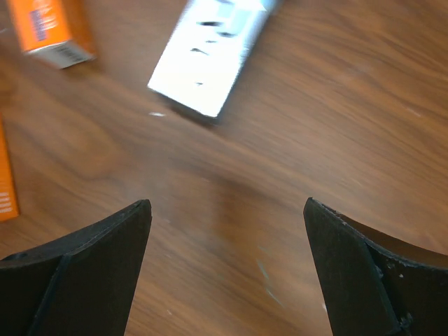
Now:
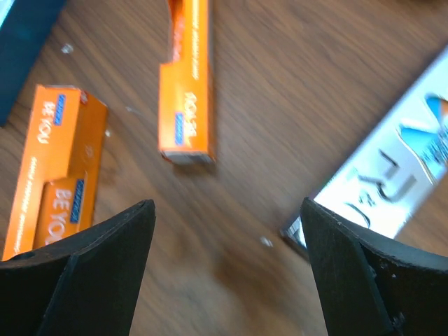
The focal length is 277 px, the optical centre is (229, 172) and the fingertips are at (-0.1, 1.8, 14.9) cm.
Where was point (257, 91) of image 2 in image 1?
out of view
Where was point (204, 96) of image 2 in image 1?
out of view
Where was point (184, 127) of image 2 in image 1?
[43, 22]
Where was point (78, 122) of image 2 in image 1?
out of view
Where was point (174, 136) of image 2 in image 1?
[36, 34]
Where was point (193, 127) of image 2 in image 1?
[50, 19]
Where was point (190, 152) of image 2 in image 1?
[55, 45]
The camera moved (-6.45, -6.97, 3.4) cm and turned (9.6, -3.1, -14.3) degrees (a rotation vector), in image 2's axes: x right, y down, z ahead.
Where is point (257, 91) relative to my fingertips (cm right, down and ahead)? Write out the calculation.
Match in image 1: out of view, so can't triangulate
Depth ≈ 21.8 cm
Right of the camera = (x - centre x) · depth / focal length = (257 - 229) · 21.8 / 277 = 2.2 cm
Down from the camera = (y - centre y) · depth / focal length = (91 - 172) · 21.8 / 277 = -6.4 cm
Offset = (right, down, depth) - fingertips = (2.2, -6.4, 21.8) - (-0.1, 1.8, 14.9) = (2.3, -8.2, 6.9) cm
Between the fingers? no
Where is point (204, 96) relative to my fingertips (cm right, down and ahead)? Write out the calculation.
Match in image 1: out of view, so can't triangulate
Depth ≈ 18.2 cm
Right of the camera = (x - centre x) · depth / focal length = (204 - 229) · 18.2 / 277 = -1.6 cm
Down from the camera = (y - centre y) · depth / focal length = (96 - 172) · 18.2 / 277 = -5.0 cm
Offset = (right, down, depth) - fingertips = (-1.6, -5.0, 18.2) - (-0.1, 1.8, 14.9) = (-1.5, -6.8, 3.3) cm
Between the fingers? no
